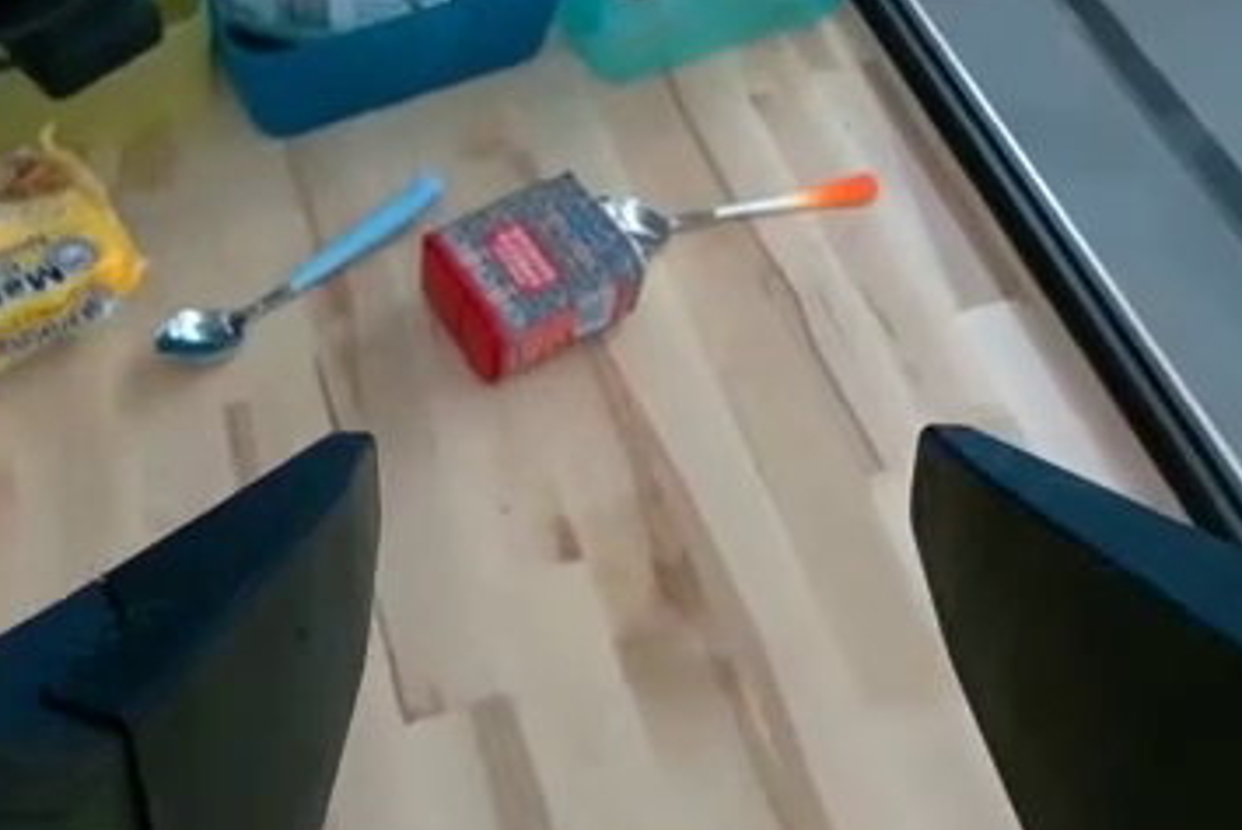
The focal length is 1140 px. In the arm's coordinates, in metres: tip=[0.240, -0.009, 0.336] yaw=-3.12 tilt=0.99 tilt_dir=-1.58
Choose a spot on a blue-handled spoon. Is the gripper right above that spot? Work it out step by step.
Blue-handled spoon: pixel (201, 337)
Where the gripper would land: below the image
Error right in the image ≈ -0.157 m
Error up in the image ≈ 0.228 m
Image right, in the arm's axes = (cos(yaw), sin(yaw)) = (cos(-3.12), sin(-3.12)) = (-1.000, -0.022)
Image up, in the arm's axes = (-sin(yaw), cos(yaw)) = (0.022, -1.000)
Move = error right × image right + error up × image up = -0.157 × (-1.000, -0.022) + 0.228 × (0.022, -1.000) = (0.162, -0.225) m
Goal = tip + move = (0.240, -0.009) + (0.162, -0.225) = (0.402, -0.234) m
Length of the move = √(0.162² + (-0.225)²) = 0.277 m
Lined up (within 0.02 m)? 0.277 ≥ 0.02, so no
